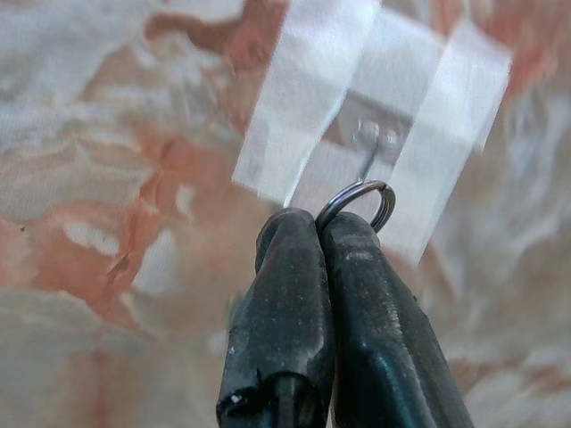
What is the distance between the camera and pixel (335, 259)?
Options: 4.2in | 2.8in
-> 2.8in
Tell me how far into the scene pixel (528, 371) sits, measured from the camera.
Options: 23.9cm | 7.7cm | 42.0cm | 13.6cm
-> 23.9cm
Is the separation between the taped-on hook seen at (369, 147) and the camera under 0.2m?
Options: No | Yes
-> Yes
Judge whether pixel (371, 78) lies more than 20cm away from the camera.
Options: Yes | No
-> No
